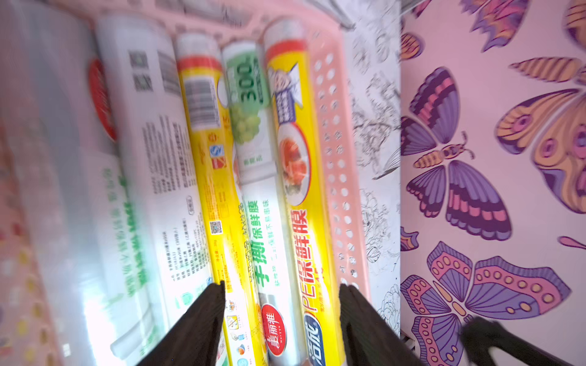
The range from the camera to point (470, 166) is 373 mm.
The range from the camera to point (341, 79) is 182 mm.
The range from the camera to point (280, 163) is 178 mm.
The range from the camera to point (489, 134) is 352 mm.
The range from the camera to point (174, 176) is 144 mm.
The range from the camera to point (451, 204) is 397 mm.
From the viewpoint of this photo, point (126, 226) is 130 mm away.
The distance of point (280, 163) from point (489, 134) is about 403 mm.
